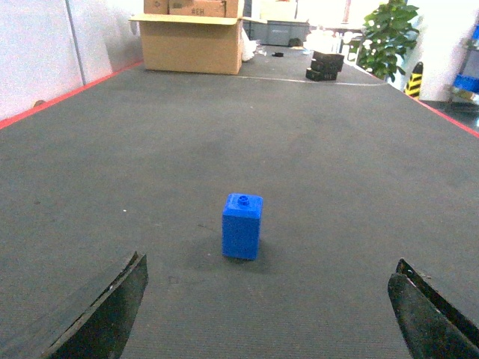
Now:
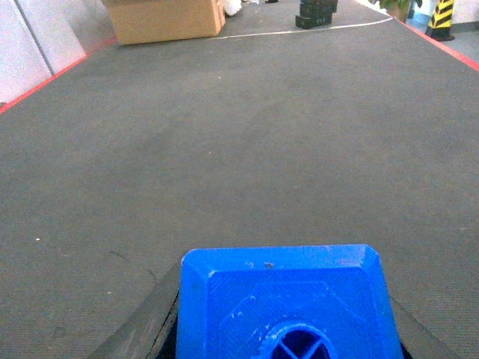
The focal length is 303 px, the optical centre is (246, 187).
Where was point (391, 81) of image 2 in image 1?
[400, 129]
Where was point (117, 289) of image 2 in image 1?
[217, 251]
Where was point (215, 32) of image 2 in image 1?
[236, 71]
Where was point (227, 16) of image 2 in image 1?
[242, 61]
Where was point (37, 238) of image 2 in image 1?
[124, 210]
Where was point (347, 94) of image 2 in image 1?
[366, 133]
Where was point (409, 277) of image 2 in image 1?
[454, 259]
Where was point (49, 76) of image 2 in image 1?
[81, 85]
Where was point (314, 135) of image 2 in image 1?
[349, 159]
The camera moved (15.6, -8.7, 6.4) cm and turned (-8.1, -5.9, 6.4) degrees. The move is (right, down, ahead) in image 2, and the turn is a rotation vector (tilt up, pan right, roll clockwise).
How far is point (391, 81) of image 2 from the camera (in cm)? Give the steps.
Match in image 1: (400, 129)
Lens distortion: small
With the camera's turn undone = (400, 129) rotated by (8.1, 5.9, -6.4) degrees = (439, 57)
Parallax in x = 439 - 391 = 48 px
Pixels from centre = 439 - 246 = 193 px
Depth = (focal length * move right - pixels from centre * move ahead) / parallax = (303 * 15.6 - 193 * 6.4) / 48 = (4726.8 - 1235.2) / 48 = 3491.6 / 48 = 72.7 cm
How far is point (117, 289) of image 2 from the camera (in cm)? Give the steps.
Match in image 1: (217, 251)
Lens distortion: small
With the camera's turn undone = (217, 251) rotated by (8.1, 5.9, -6.4) degrees = (253, 208)
Parallax in x = 253 - 117 = 136 px
Pixels from centre = 253 - 246 = 7 px
Depth = (focal length * move right - pixels from centre * move ahead) / parallax = (303 * 15.6 - 7 * 6.4) / 136 = (4726.8 - 44.8) / 136 = 4682 / 136 = 34.4 cm
